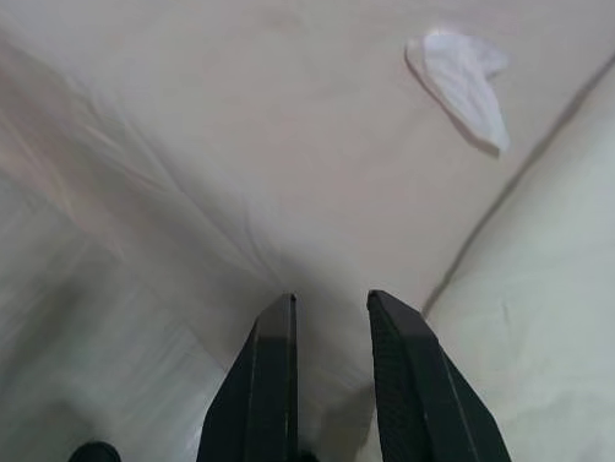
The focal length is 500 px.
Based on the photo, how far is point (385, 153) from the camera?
0.307 m

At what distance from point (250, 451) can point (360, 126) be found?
268 mm

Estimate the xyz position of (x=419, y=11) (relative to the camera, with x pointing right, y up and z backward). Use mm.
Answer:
(78, 152, -351)

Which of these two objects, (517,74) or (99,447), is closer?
(517,74)

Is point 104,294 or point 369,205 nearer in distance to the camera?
point 369,205

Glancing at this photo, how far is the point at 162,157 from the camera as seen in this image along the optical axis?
0.999 feet

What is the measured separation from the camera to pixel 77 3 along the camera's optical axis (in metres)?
0.334

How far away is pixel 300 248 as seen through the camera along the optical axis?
28.6 centimetres

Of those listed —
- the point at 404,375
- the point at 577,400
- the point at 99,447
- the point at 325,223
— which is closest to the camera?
the point at 404,375

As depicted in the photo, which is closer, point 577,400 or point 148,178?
point 577,400

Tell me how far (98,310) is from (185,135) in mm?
406

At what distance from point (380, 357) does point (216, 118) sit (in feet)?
0.799

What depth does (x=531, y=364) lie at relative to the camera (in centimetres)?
22.7

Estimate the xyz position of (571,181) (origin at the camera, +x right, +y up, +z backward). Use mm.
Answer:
(134, 25, -259)

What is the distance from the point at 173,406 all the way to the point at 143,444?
57 millimetres

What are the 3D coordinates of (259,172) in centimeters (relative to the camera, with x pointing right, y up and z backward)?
(-2.9, 3.5, -29.9)

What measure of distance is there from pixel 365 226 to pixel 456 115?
0.092m

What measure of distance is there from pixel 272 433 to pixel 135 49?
316mm

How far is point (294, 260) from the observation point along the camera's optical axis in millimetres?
286

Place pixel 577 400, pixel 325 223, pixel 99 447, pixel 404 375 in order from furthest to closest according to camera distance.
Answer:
pixel 99 447 → pixel 325 223 → pixel 577 400 → pixel 404 375

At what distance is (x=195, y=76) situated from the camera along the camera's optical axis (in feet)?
1.052

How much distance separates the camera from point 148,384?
60.6 cm

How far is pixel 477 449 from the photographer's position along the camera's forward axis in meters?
0.070
